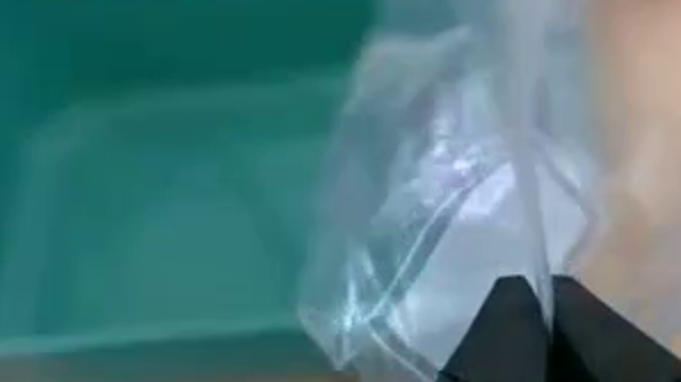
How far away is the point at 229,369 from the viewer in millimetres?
282

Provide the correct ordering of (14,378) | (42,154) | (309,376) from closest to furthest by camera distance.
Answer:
(14,378), (309,376), (42,154)

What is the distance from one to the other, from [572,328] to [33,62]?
348 millimetres

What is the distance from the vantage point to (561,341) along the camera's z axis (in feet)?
0.260

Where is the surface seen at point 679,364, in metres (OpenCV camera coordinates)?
(0.034, 0.018, 0.070)

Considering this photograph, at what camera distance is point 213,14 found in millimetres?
365

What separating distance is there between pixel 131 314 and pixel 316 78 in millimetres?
141

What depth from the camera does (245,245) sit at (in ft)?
1.141

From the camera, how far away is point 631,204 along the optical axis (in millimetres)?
325

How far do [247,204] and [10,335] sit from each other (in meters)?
0.117

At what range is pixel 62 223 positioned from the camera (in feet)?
1.230

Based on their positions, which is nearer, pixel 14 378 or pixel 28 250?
pixel 14 378

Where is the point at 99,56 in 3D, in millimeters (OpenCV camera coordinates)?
(-114, -65, 381)

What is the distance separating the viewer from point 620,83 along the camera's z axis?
357 millimetres

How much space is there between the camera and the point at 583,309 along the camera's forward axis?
8.6cm

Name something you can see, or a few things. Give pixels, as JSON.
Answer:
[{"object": "clear plastic bag", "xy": [517, 83]}]

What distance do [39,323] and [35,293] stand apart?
1.6 centimetres

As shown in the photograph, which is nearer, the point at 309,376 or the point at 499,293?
the point at 499,293
